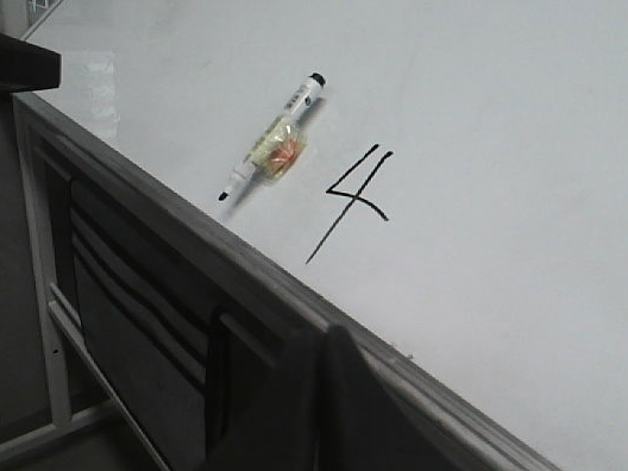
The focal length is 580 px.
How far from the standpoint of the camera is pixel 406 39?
47.0cm

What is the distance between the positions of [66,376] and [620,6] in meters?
1.271

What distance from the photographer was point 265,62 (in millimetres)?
559

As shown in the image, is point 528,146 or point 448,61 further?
point 448,61

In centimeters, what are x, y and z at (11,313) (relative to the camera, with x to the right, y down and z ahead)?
(-60.2, 15.4, 118.6)

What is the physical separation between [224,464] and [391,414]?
0.079 feet

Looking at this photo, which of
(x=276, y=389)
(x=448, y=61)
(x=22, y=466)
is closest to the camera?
(x=276, y=389)

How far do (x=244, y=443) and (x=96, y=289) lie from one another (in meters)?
0.845

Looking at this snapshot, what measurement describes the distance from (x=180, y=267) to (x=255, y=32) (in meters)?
0.252

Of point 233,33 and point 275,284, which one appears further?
point 233,33

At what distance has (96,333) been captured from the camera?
936mm

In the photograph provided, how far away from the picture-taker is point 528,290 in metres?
0.322

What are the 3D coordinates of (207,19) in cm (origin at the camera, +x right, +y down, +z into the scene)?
(-12.1, -24.5, 65.7)

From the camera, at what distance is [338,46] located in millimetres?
512

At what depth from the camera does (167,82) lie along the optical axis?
0.639 metres

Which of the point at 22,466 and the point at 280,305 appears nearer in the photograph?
the point at 280,305

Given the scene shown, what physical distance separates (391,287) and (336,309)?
4.0 centimetres

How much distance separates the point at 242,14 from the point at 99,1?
340mm

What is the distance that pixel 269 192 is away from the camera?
46.9 centimetres

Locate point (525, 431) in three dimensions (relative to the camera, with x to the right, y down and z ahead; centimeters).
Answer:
(10.3, 9.5, 28.8)

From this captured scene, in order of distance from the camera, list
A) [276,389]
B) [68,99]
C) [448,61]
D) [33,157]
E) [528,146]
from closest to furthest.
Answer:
[276,389], [528,146], [448,61], [68,99], [33,157]

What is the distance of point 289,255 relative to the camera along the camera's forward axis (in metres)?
0.424

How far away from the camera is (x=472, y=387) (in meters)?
0.312
